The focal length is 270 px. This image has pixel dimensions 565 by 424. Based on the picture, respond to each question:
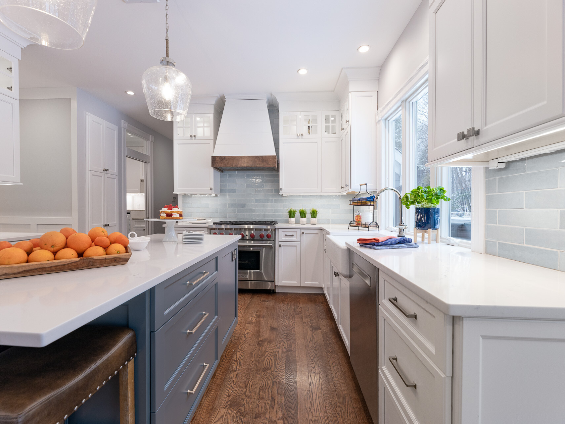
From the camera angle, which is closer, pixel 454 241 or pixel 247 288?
pixel 454 241

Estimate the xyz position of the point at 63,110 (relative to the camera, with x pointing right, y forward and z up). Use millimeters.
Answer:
(-3069, 3700, 1417)

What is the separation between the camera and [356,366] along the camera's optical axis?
5.71ft

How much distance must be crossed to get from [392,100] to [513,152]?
1708 millimetres

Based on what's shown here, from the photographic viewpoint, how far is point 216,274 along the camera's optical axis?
5.99ft

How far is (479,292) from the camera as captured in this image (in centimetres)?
84

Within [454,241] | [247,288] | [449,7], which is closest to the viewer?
[449,7]

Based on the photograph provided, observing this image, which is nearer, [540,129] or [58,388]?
[58,388]

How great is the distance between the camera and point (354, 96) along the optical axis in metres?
3.33

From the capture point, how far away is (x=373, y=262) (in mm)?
1364

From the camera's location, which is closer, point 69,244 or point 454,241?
point 69,244

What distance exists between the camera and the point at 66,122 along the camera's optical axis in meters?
3.71

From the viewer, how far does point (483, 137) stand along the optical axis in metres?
1.08

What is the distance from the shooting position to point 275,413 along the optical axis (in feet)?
5.12

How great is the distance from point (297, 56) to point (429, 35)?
1.74 metres

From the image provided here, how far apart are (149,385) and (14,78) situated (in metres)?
3.34

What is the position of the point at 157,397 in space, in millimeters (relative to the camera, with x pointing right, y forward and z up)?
(-484, 1037, -716)

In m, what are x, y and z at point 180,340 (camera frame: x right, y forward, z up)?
(-0.48, 1.26, -0.60)

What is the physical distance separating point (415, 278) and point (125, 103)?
191 inches

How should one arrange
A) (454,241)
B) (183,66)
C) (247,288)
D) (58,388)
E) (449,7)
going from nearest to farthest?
(58,388) → (449,7) → (454,241) → (183,66) → (247,288)

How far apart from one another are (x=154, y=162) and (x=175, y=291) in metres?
5.27

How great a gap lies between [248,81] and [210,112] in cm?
84

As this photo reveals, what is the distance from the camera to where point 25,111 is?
3736mm
